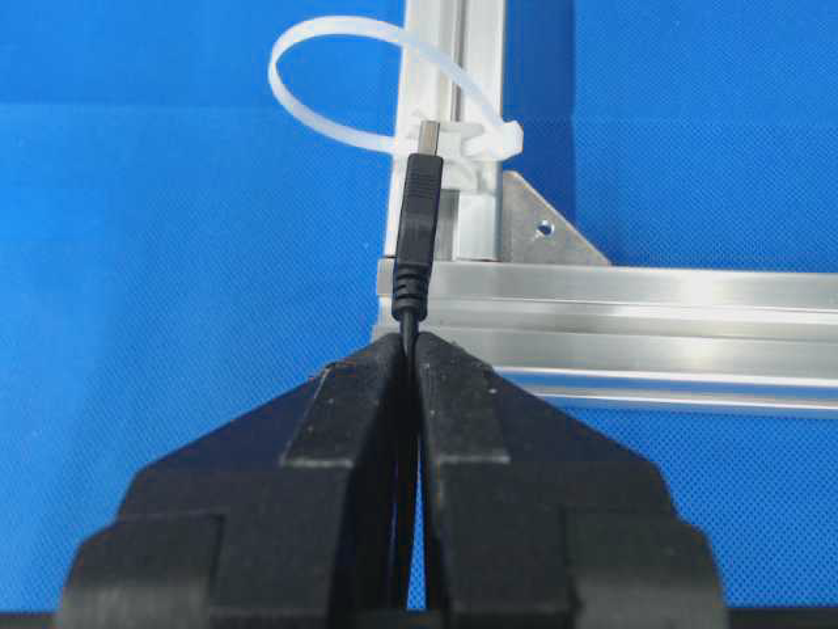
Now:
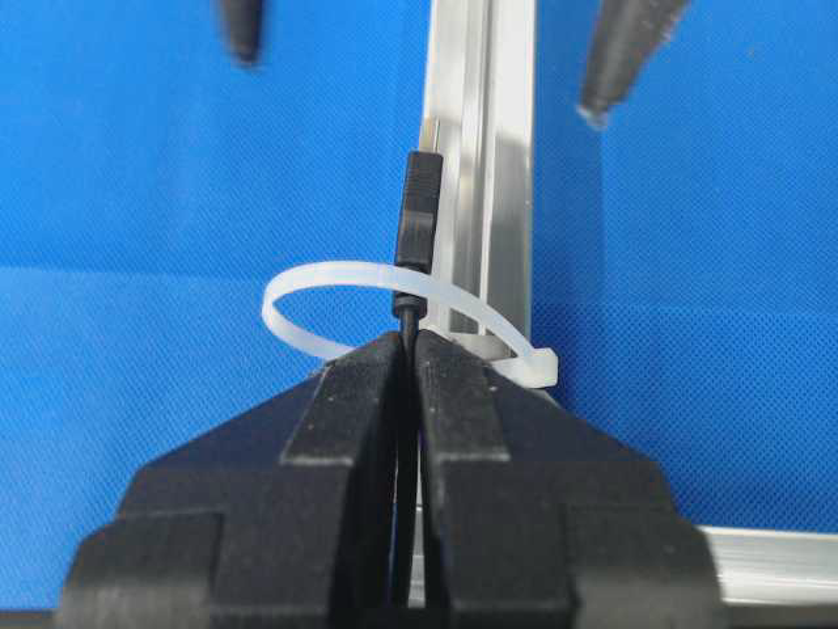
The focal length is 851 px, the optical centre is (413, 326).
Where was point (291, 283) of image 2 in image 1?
[294, 36]
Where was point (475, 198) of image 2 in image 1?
[457, 19]
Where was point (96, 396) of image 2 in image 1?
[132, 206]
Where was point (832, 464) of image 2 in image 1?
[772, 243]
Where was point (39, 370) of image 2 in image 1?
[83, 187]
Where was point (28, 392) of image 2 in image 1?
[74, 204]
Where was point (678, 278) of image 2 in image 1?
[640, 97]
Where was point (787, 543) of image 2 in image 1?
[720, 280]
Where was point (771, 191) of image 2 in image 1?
[725, 23]
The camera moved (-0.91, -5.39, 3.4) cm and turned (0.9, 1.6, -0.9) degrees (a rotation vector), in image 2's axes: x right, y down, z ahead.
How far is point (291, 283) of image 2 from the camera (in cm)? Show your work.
Match in image 1: (294, 36)
Lens distortion: small
Without the rotation = (294, 36) rotated by (-0.9, -1.6, 0.9) degrees = (275, 48)
Parallax in y = 48 - 283 = -235 px
Pixels from centre = 48 - 326 = -278 px
Depth = (focal length × move down - pixels from centre × move ahead) / parallax = (851 × (-5.39) - (-278) × 3.4) / (-235) = (-4586.89 - (-945.2)) / (-235) = -3641.69 / (-235) = 15.5 cm
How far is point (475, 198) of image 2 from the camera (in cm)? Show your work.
Match in image 1: (457, 19)
Lens distortion: small
Without the rotation = (457, 19) rotated by (-0.9, -1.6, 0.9) degrees = (438, 35)
Parallax in y = 35 - 198 = -163 px
Pixels from centre = 35 - 326 = -291 px
Depth = (focal length × move down - pixels from centre × move ahead) / parallax = (851 × (-5.39) - (-291) × 3.4) / (-163) = (-4586.89 - (-989.4)) / (-163) = -3597.49 / (-163) = 22.1 cm
